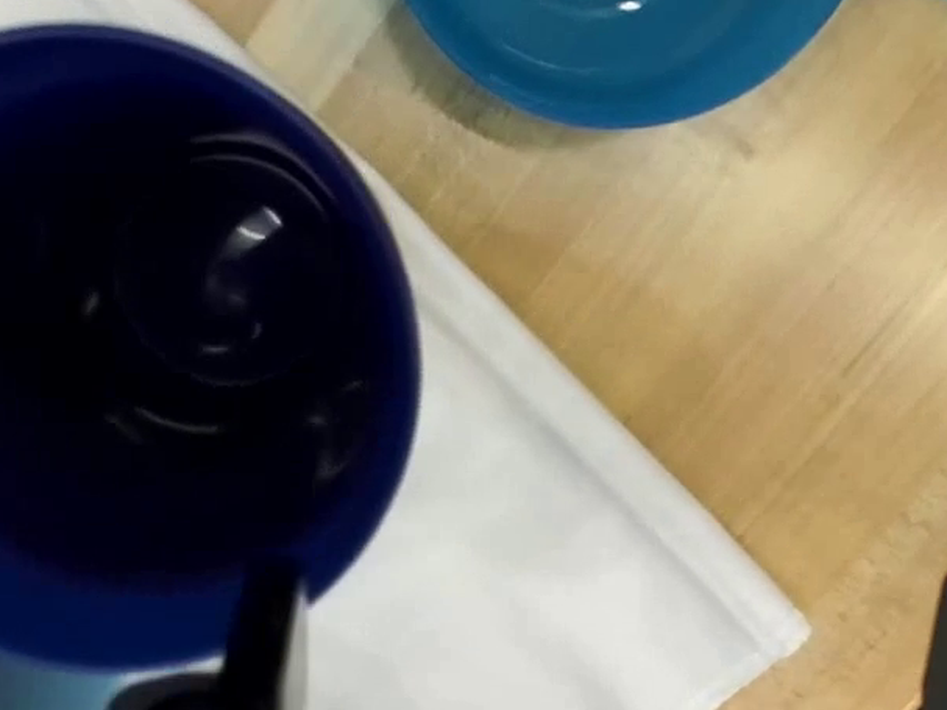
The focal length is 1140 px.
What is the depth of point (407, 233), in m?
0.327
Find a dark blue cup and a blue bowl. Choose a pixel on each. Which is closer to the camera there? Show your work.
Dark blue cup: at (86, 203), depth ≈ 26.1 cm
Blue bowl: at (618, 33), depth ≈ 31.2 cm
Compare the depths: 26.1 < 31.2
Closer to the camera: dark blue cup
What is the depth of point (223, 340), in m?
0.305
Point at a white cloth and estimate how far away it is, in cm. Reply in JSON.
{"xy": [540, 596], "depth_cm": 35.5}
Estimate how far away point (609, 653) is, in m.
0.358
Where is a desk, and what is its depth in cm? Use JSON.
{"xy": [744, 266], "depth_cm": 33.1}
